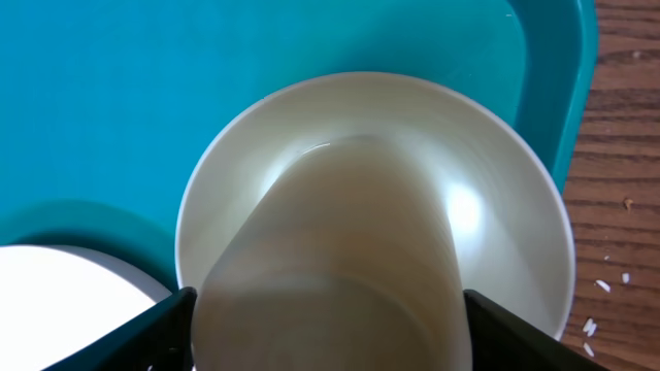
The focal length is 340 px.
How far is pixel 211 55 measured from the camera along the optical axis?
146mm

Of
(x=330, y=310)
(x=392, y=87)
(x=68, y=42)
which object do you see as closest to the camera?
(x=330, y=310)

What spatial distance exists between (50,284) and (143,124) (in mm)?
103

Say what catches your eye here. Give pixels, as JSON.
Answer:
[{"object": "cup", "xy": [330, 259]}, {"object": "bowl", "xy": [505, 196]}]

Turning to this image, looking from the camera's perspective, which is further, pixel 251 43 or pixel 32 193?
pixel 32 193

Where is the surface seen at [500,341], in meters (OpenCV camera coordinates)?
(0.037, 0.034, 0.071)

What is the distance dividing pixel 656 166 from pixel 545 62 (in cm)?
6.2

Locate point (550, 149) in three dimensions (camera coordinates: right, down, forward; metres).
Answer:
(0.079, -0.012, 0.118)

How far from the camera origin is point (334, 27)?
0.443 feet

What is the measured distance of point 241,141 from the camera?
0.104 m

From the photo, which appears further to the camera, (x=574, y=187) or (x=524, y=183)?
(x=574, y=187)

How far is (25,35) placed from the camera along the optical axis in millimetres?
159

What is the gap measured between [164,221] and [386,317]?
0.454ft

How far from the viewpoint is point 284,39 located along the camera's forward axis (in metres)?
0.139

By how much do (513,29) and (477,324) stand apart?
0.105 metres

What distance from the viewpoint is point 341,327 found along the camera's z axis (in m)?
0.063

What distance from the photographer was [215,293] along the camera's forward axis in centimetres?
7.0

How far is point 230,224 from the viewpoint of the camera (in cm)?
11.5
